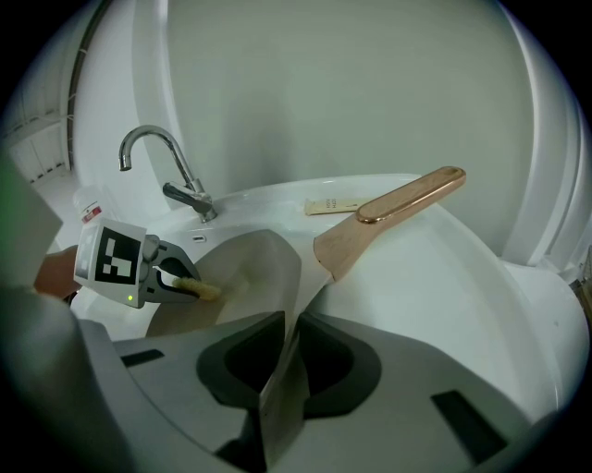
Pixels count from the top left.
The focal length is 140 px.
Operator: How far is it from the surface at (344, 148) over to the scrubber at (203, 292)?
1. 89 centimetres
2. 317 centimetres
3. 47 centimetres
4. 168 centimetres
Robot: 3
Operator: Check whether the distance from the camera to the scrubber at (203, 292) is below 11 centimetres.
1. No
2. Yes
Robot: 1
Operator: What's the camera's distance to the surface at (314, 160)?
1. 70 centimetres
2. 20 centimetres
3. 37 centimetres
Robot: 3
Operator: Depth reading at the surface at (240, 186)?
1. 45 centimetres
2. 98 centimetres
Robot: 1
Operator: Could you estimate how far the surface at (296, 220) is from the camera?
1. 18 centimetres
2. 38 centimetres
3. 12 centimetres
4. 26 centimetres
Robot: 4
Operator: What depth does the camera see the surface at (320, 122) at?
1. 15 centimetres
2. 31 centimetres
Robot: 2
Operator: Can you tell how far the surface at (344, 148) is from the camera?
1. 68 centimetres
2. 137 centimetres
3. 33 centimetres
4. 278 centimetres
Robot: 3
